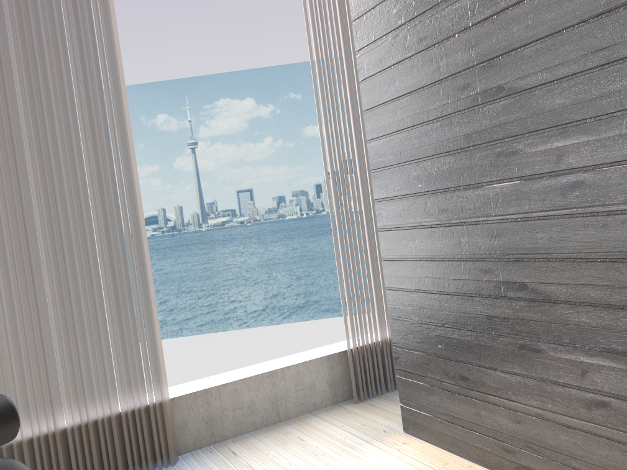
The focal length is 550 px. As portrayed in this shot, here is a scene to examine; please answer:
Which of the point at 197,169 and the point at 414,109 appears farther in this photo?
the point at 197,169

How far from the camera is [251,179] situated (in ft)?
103

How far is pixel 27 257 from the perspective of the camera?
2122 mm

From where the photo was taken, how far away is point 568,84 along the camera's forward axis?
4.94ft

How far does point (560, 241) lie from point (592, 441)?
585mm

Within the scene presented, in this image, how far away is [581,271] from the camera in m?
1.55

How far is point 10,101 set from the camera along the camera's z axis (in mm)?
2101

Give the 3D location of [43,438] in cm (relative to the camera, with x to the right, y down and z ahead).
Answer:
(-104, 78, 212)

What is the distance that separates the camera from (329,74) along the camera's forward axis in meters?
2.81

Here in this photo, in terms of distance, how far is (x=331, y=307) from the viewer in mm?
31708

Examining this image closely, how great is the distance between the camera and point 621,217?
1.43m

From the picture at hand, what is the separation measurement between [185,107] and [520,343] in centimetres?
3163

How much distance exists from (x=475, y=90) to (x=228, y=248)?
30.4 meters

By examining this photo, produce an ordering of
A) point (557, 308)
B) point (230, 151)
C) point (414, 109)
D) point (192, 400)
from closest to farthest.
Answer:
point (557, 308)
point (414, 109)
point (192, 400)
point (230, 151)

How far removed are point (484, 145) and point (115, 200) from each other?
58.0 inches

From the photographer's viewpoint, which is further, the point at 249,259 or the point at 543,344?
the point at 249,259

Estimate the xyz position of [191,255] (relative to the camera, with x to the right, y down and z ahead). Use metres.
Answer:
(-7.00, 1.18, 31.68)

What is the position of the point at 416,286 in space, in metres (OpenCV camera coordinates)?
(0.41, 0.20, 2.18)

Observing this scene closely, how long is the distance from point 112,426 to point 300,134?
1176 inches

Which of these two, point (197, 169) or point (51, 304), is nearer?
point (51, 304)

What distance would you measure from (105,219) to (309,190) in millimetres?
29333

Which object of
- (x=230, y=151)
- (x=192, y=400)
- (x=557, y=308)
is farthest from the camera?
(x=230, y=151)

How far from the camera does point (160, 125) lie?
103ft
